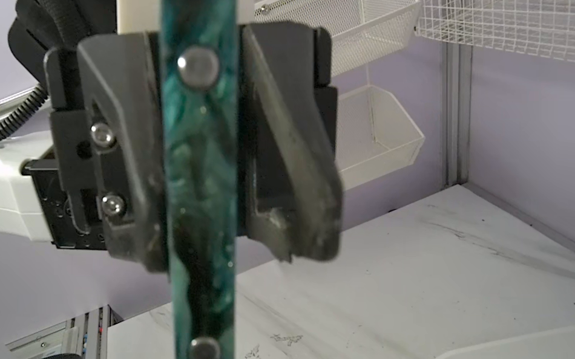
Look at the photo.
Query: Say the depth of the spot at pixel <496, 60>.
Result: 74 centimetres.
Query: Of the spot at pixel <190, 112> and the spot at pixel <404, 326>, which sits deeper in the scene?
Result: The spot at pixel <404, 326>.
Query: Estimate how far from the lens the spot at pixel <560, 103> is.
Result: 66 centimetres.
Query: From the camera's point of view, is the spot at pixel <460, 94> or the spot at pixel <332, 196> farther away?
Result: The spot at pixel <460, 94>.
Query: Report the depth value at the spot at pixel <246, 331>.
Result: 63 centimetres.
Query: Estimate the true distance between the spot at pixel <460, 94> and the spot at pixel <496, 60>.
Result: 8 centimetres.
